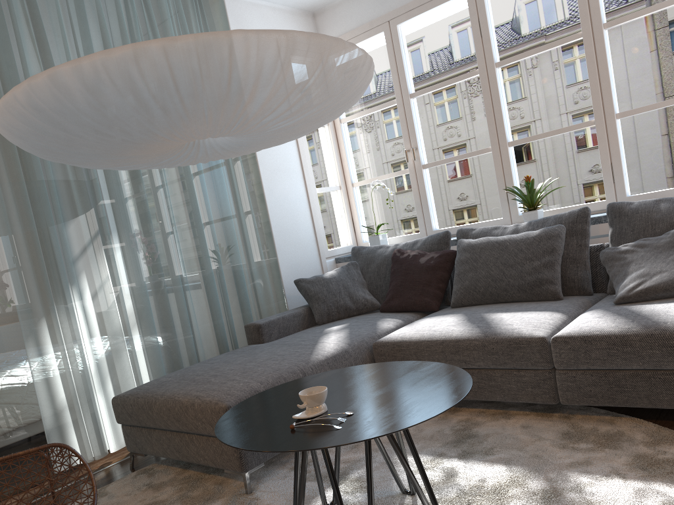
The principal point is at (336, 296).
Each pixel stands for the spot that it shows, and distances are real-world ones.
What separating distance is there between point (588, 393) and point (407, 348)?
34.9 inches

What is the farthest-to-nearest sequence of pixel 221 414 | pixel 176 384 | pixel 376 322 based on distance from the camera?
pixel 376 322, pixel 176 384, pixel 221 414

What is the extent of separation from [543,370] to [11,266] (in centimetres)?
257

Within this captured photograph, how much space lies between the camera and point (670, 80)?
48916 millimetres

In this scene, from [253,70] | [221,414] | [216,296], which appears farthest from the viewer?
[216,296]

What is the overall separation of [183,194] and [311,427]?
2.41 m

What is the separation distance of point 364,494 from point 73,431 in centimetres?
169

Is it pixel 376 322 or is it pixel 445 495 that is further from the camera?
pixel 376 322

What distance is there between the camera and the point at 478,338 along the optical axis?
2713 millimetres

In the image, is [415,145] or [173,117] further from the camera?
[415,145]

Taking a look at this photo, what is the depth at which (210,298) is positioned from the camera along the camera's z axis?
3.77m

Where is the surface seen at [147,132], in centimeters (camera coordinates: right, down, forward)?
(-64, -55, 197)

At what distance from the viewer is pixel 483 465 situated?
2272mm

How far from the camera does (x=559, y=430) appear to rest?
246cm

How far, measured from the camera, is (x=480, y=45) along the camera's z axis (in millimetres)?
3933

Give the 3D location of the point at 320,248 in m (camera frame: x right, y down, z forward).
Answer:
(-0.13, -0.37, 4.58)

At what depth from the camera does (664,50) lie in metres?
48.7

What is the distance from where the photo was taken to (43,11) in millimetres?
3097

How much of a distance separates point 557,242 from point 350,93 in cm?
153

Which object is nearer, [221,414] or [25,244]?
[221,414]

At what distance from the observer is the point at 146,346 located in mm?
3399

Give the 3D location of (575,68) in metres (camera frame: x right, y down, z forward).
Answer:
(22.00, -21.00, 53.67)

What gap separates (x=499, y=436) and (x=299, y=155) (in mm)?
2800
